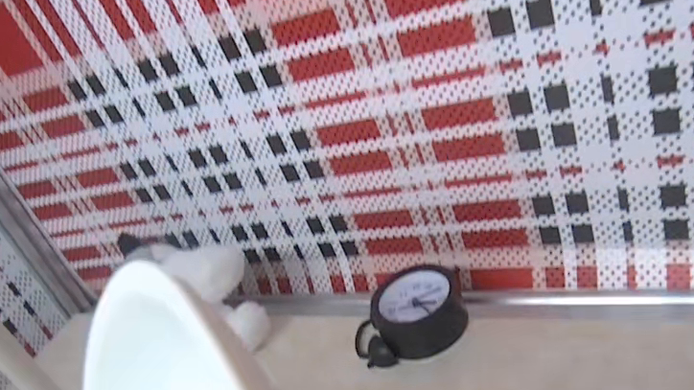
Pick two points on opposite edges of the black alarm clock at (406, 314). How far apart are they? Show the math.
True span: about 8.4 cm
Edges: (395, 276), (419, 358)
Span in pixels = sqrt((419 - 395)^2 + (358 - 276)^2) = 85 px
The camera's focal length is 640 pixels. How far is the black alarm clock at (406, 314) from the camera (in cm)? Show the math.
Distance from the camera = focal length * true span / span in pixels = 640 * 8.4 / 85 = 63.2 cm
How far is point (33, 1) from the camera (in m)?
0.658
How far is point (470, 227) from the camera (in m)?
0.650
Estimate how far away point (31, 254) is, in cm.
90.9
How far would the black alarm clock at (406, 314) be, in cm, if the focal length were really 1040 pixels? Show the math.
Distance from the camera = focal length * true span / span in pixels = 1040 * 8.4 / 85 = 102.8 cm
